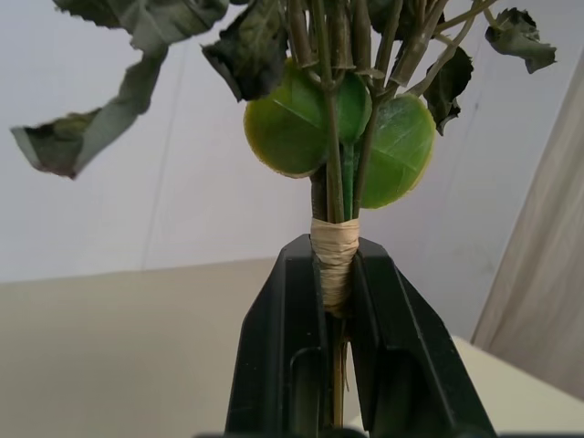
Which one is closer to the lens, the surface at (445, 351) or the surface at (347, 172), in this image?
The surface at (445, 351).
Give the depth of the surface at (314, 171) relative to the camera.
~83 mm.
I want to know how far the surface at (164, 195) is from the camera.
~585 mm.
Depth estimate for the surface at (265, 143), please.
~84 mm.
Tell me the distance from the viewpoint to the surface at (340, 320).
~81 mm.
